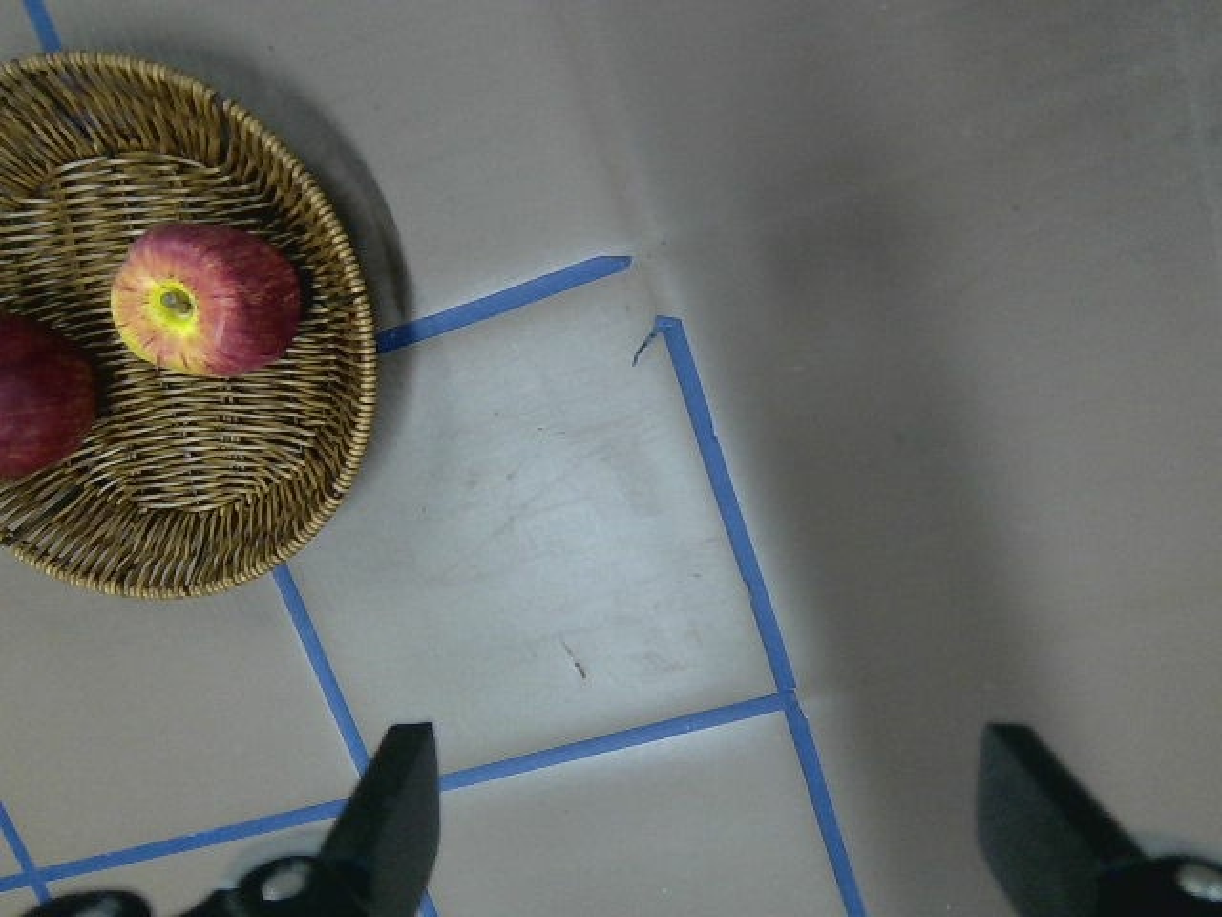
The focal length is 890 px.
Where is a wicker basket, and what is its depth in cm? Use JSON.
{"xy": [197, 482], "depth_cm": 44.8}
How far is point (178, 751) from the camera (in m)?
0.497
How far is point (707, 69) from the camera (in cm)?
38.4
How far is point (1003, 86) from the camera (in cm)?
37.3
